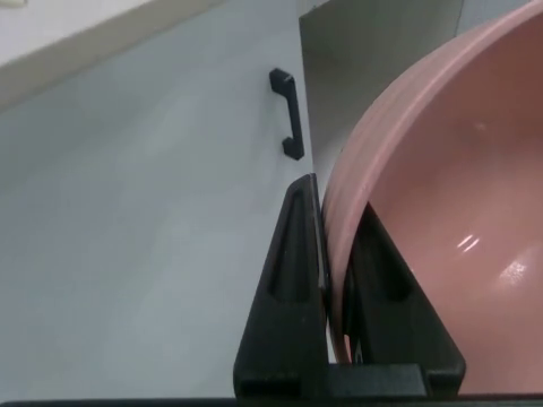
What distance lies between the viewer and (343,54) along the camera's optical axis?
79.3cm

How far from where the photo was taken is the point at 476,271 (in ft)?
0.501

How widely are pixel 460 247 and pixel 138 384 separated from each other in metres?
0.387

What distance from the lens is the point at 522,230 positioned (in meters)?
0.152

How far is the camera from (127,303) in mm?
330

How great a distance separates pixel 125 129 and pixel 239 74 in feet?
0.324

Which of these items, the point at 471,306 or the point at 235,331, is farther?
the point at 235,331

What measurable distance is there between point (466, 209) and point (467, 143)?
0.029 metres

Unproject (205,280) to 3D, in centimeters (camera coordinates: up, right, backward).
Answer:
(-8.3, -7.0, -40.0)

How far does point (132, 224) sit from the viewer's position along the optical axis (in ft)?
0.972

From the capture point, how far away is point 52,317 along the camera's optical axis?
28.4 centimetres

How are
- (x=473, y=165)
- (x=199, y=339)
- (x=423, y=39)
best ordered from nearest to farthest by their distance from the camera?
1. (x=473, y=165)
2. (x=199, y=339)
3. (x=423, y=39)

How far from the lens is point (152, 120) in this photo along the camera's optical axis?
26.9cm

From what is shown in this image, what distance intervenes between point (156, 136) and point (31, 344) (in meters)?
0.180

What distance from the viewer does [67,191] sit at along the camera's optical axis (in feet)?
0.831

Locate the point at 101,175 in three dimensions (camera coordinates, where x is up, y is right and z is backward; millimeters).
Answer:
(19, -117, -263)

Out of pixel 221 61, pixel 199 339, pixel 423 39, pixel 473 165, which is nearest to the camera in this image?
pixel 473 165

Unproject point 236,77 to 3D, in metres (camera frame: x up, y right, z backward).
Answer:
(0.101, -0.027, -0.298)

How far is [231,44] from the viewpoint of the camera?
0.280m

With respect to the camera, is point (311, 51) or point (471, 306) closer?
point (471, 306)

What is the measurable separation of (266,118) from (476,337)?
0.832ft

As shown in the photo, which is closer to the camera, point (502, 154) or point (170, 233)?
point (502, 154)

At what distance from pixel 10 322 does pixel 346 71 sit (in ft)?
2.343
